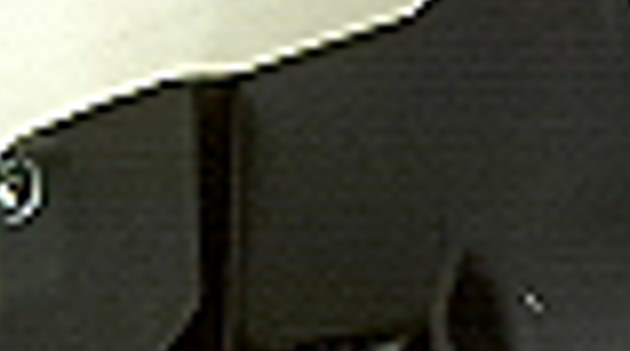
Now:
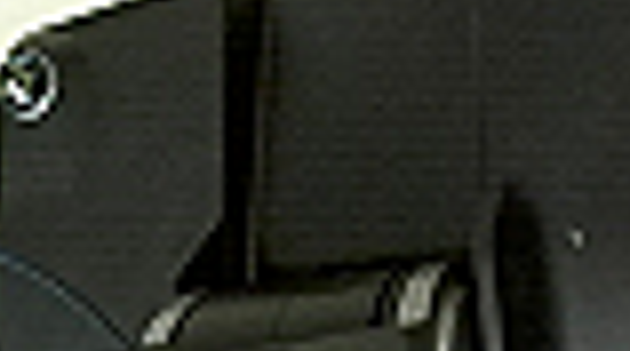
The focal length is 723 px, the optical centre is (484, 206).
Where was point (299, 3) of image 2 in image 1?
[266, 94]
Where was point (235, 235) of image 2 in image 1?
[214, 322]
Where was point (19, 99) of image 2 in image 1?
[7, 203]
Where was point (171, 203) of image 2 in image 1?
[151, 295]
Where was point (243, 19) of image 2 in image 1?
[212, 115]
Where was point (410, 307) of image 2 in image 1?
out of view
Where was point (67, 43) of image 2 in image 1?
[51, 147]
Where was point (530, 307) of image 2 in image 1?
out of view
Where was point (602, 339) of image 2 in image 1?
out of view
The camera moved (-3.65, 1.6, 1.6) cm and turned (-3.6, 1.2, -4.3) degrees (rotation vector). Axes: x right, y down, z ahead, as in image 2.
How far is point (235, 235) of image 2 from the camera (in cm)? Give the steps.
Match in image 1: (214, 322)
Lens distortion: small
Without the rotation = (214, 322) rotated by (3.6, -1.2, 4.3) degrees = (192, 256)
Parallax in x = 192 - 235 = -43 px
Pixels from centre = 192 - 484 = -292 px
Depth = (focal length * move right - pixels from centre * move ahead) / parallax = (723 * (-3.65) - (-292) * 1.6) / (-43) = (-2638.95 - (-467.2)) / (-43) = -2171.75 / (-43) = 50.5 cm
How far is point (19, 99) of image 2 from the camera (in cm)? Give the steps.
Match in image 1: (7, 203)
Lens distortion: small
Without the rotation = (7, 203) rotated by (3.6, -1.2, 4.3) degrees = (-14, 120)
Parallax in x = -14 - 19 = -33 px
Pixels from centre = -14 - 484 = -498 px
Depth = (focal length * move right - pixels from centre * move ahead) / parallax = (723 * (-3.65) - (-498) * 1.6) / (-33) = (-2638.95 - (-796.8)) / (-33) = -1842.15 / (-33) = 55.8 cm
